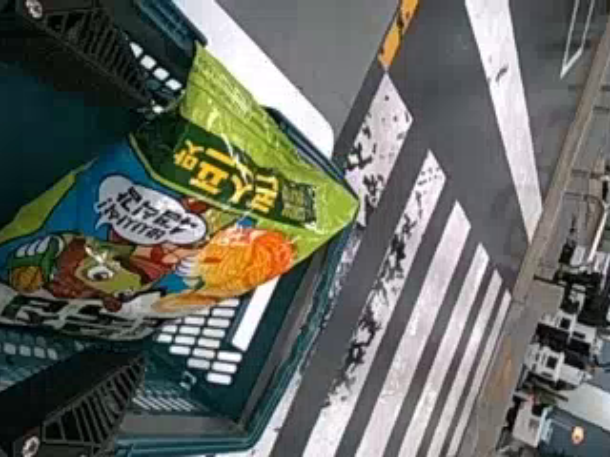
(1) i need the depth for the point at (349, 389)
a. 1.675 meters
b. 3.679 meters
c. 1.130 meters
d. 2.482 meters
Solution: d
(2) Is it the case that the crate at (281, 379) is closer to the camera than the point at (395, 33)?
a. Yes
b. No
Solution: a
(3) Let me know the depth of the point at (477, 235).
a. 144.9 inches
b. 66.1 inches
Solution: a
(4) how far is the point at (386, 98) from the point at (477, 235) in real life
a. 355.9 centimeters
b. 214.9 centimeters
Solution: b
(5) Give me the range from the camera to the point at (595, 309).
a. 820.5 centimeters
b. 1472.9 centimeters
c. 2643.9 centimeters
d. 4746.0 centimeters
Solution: a
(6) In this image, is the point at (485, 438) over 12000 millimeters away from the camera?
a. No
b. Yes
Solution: a
